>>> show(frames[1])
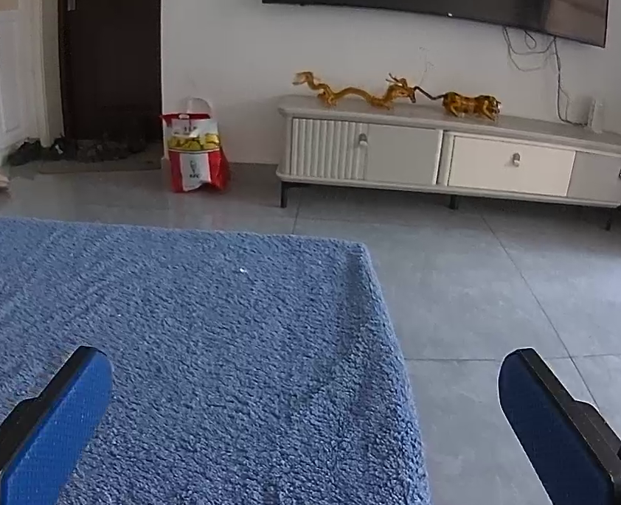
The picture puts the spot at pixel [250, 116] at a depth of 195 centimeters.
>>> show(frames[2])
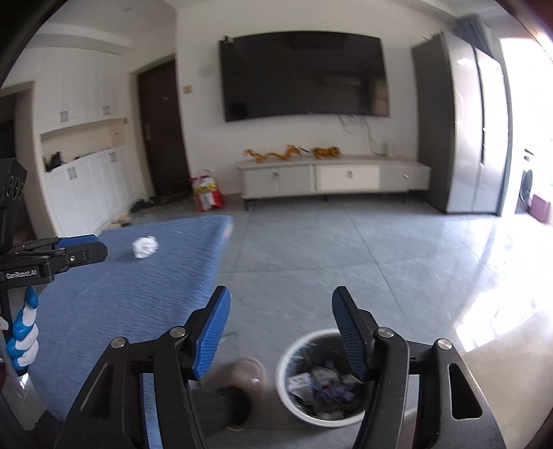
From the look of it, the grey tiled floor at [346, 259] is 114 centimeters from the camera.
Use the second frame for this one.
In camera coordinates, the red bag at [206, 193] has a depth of 189 centimeters.
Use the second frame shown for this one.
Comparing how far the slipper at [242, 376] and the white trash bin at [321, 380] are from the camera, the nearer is the white trash bin.
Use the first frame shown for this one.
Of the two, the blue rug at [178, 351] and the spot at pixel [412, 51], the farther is the spot at pixel [412, 51].
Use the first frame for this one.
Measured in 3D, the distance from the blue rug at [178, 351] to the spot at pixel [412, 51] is 177 centimeters.
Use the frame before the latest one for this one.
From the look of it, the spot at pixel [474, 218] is 182 centimeters from the camera.
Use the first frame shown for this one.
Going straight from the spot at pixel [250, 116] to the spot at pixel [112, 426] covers 183 centimeters.
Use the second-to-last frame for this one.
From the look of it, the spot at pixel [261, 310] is 42 centimeters from the camera.
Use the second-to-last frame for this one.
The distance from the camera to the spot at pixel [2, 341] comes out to 34 centimeters.
